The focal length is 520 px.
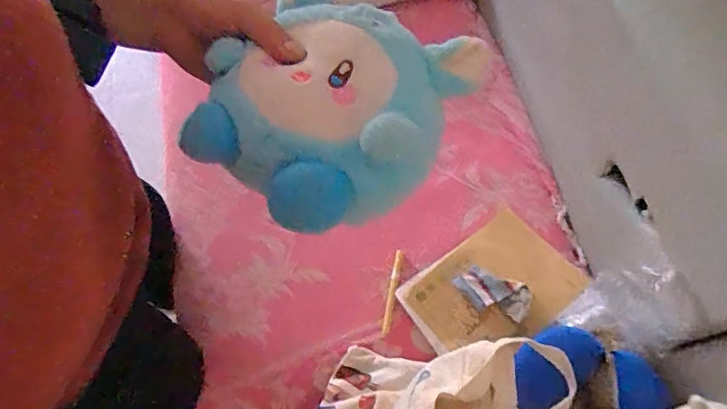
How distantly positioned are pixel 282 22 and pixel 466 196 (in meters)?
0.59

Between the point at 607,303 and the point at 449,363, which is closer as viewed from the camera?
the point at 449,363

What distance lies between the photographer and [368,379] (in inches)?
30.88

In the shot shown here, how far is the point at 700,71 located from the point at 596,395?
0.57 m

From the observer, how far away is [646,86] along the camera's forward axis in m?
1.03

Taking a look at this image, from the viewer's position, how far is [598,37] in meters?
1.11

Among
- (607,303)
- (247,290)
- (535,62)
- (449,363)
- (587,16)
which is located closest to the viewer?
(449,363)

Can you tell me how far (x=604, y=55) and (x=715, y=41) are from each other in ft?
0.95

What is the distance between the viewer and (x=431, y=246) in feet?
2.85

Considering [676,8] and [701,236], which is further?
[676,8]

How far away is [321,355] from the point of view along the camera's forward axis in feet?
2.69

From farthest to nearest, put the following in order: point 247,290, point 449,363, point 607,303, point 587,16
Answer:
point 587,16
point 247,290
point 607,303
point 449,363

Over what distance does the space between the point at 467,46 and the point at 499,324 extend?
0.52 meters

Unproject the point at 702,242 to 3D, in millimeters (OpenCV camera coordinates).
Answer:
(519, 58, 800)

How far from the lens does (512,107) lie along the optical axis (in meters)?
0.99

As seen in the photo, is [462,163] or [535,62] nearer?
[462,163]

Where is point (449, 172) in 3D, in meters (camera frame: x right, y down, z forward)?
(0.154, -0.058, 0.939)

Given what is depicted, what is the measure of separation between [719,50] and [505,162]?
1.215 feet

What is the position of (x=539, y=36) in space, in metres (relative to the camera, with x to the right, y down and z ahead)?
(0.413, -0.393, 1.222)

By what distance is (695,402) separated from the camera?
0.62 m

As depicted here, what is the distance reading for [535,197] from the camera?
0.92 meters

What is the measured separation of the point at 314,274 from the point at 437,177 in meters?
0.28

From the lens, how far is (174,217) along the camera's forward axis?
3.026 feet
